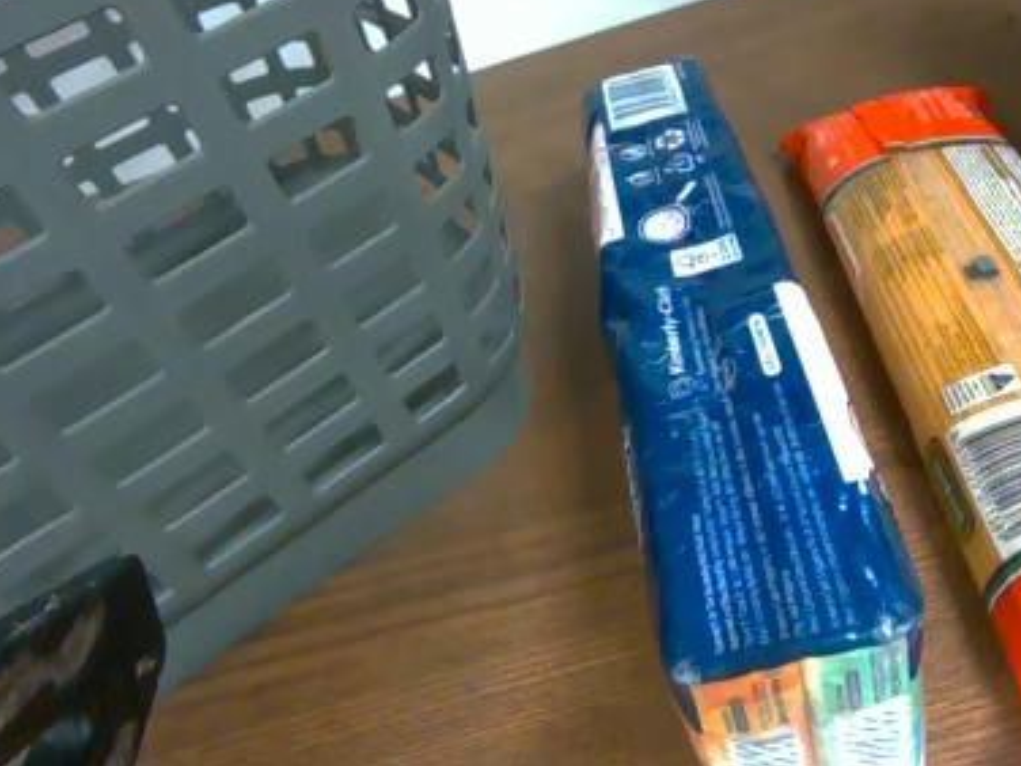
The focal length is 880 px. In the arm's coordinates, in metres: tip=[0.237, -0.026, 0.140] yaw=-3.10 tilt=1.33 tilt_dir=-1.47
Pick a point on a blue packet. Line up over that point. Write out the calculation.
Blue packet: pixel (748, 446)
Spot straight below the gripper: below the image
Offset right in the image ≈ 0.008 m
Offset up in the image ≈ 0.090 m
Image right, in the arm's axes = (cos(yaw), sin(yaw)) = (cos(-3.10), sin(-3.10)) = (-0.999, -0.042)
Image up, in the arm's axes = (-sin(yaw), cos(yaw)) = (0.042, -0.999)
Move = offset right × image right + offset up × image up = 0.008 × (-0.999, -0.042) + 0.090 × (0.042, -0.999) = (-0.004, -0.090) m
New position = tip + move = (0.237, -0.026) + (-0.004, -0.090) = (0.233, -0.116) m
Distance to move = √((-0.004)² + (-0.090)²) = 0.090 m
Already lined up (within 0.02 m)? 0.090 ≥ 0.02, so no
